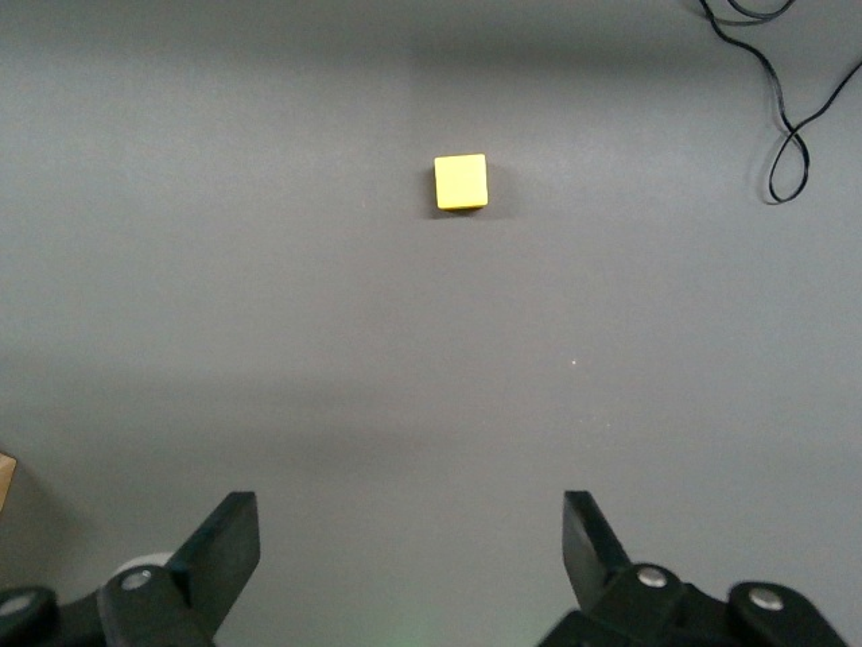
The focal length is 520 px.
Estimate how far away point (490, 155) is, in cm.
56.1
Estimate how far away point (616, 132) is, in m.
0.551
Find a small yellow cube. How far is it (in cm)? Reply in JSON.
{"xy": [462, 175], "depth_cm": 51.9}
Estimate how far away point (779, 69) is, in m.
0.533
